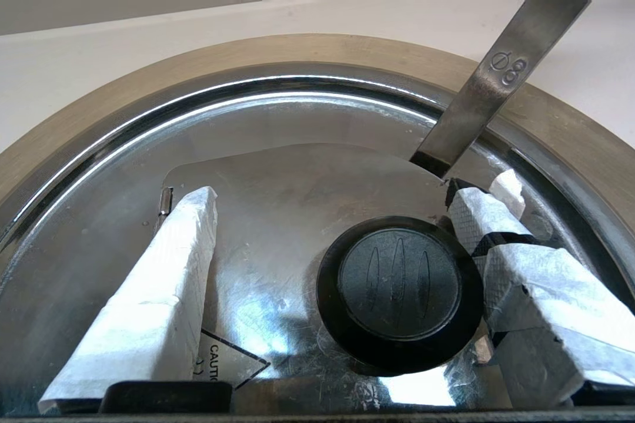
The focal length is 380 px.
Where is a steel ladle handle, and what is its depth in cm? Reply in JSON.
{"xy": [544, 18], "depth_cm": 11.4}
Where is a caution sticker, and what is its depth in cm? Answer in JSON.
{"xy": [227, 365], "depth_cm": 10.3}
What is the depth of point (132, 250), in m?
0.12
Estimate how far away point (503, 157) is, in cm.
15.3
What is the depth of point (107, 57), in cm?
18.9
